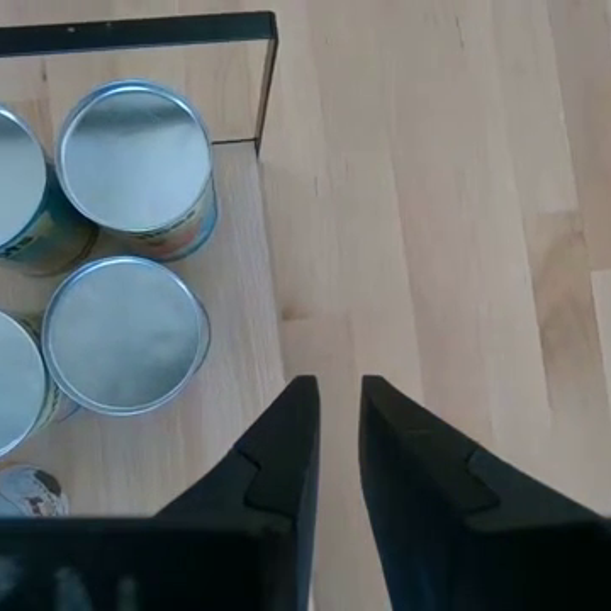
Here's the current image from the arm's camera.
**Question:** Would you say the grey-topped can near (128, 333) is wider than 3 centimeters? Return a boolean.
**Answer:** true

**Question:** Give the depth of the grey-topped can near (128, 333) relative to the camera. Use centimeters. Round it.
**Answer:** 24 centimeters

